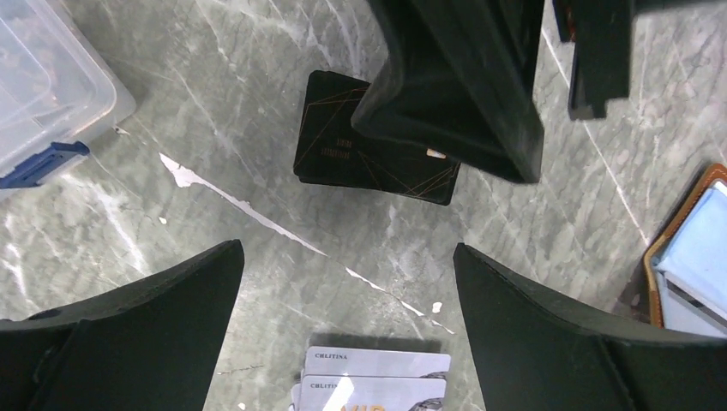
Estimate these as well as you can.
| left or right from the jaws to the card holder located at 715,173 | right |
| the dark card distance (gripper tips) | 6.4 cm |
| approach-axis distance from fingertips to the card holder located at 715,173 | 8.9 cm |
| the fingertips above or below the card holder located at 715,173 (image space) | below |
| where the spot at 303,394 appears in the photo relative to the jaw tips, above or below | below |
